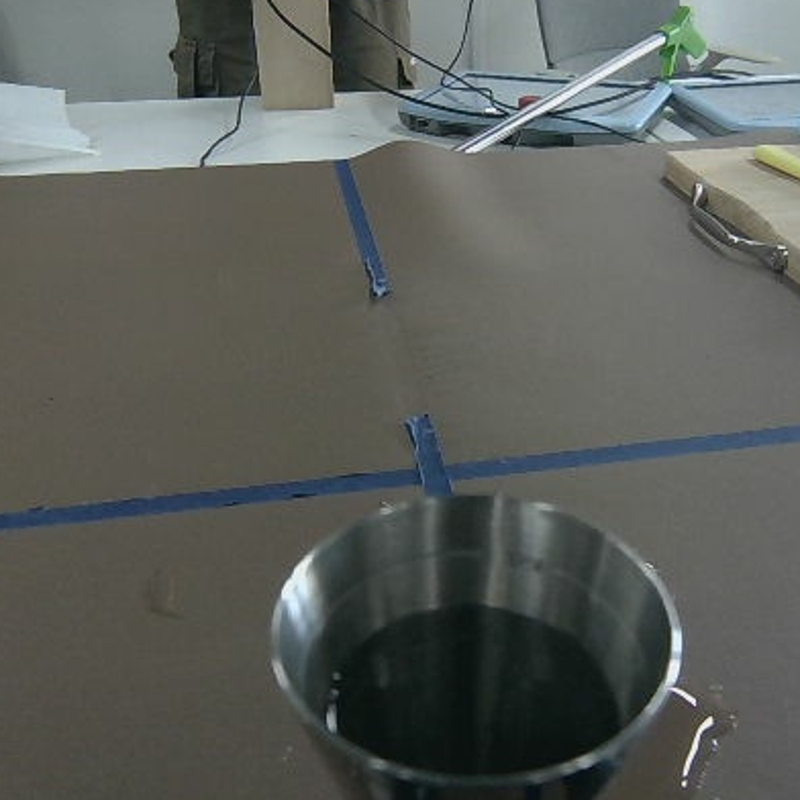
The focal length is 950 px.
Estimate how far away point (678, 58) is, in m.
1.300
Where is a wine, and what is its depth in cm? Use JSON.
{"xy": [472, 694], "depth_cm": 13.8}
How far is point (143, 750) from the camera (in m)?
0.238
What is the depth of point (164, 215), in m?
0.583
